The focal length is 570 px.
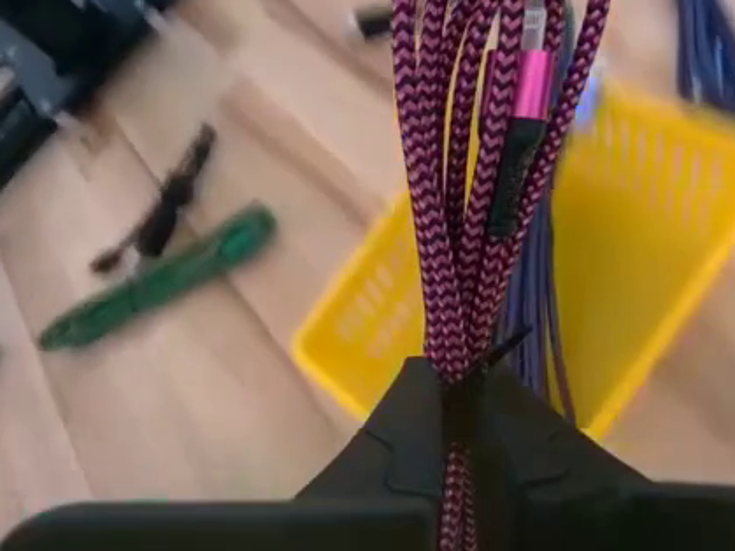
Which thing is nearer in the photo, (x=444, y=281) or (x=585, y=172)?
(x=444, y=281)

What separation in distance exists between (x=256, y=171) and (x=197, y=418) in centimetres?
15.1

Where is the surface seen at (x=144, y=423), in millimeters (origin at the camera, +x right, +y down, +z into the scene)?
(-125, 84, 322)

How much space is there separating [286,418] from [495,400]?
0.21 meters

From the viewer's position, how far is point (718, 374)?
0.21 m

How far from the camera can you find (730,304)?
0.700 feet

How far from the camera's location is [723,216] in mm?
192

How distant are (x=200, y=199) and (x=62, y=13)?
0.663 ft

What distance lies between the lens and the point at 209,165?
375 mm

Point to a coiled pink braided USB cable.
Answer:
(485,125)

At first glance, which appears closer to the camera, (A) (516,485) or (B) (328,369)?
(A) (516,485)

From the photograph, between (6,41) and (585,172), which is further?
(6,41)

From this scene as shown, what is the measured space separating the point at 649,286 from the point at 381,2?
0.24 m

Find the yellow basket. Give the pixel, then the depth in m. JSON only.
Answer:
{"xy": [674, 228], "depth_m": 0.228}

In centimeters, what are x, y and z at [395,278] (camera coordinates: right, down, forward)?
(1.2, 0.1, 23.6)

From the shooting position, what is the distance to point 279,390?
0.29 metres

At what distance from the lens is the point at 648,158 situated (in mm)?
215

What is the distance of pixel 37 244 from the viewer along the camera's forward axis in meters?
0.43

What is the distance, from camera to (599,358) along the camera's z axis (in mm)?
224
